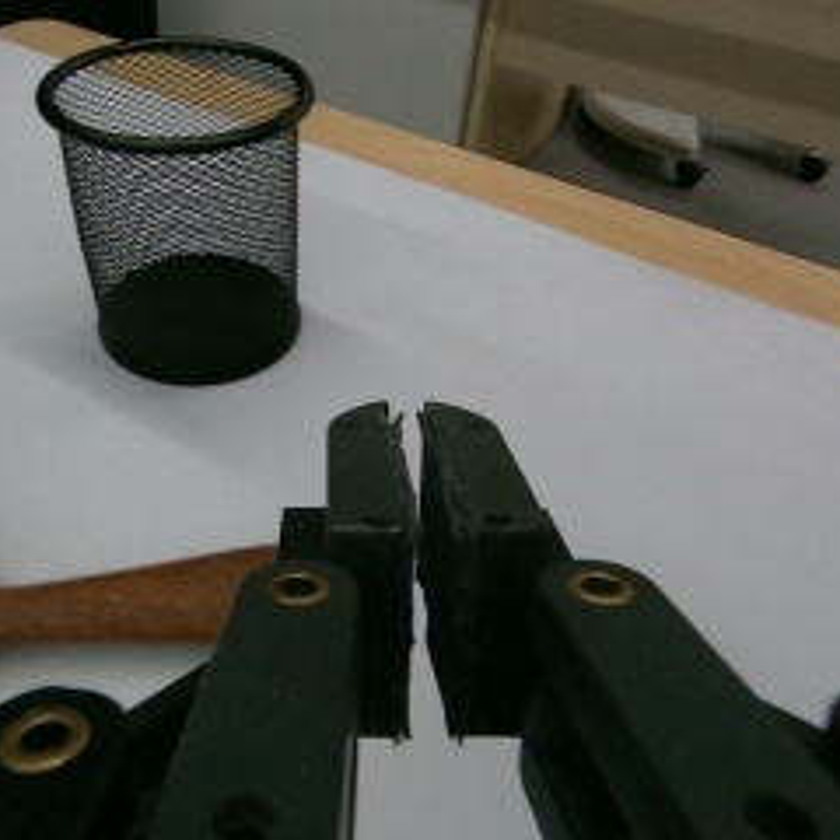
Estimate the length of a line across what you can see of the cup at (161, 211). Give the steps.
Real span ≈ 7.4 cm
Edges: (75, 211), (295, 211)
Span in pixels = 295 − 75 = 220 px
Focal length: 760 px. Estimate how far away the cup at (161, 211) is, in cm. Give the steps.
Distance = focal length × real span / span in pixels = 760 × 7.4 / 220 = 25.6 cm
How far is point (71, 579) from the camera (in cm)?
21.4
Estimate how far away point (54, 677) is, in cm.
20.4
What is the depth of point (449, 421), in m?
0.096
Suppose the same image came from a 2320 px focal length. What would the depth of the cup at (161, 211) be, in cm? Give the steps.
Distance = focal length × real span / span in pixels = 2320 × 7.4 / 220 = 78.0 cm
